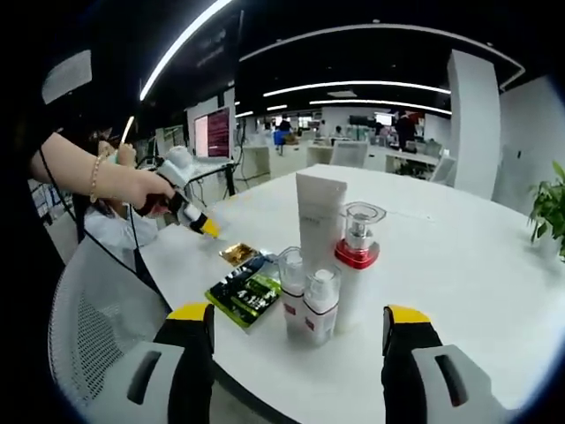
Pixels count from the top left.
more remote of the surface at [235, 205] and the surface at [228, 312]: The surface at [235, 205]
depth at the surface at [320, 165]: 1220 mm
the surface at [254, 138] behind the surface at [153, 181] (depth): 3192 mm
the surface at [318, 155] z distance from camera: 2781 mm
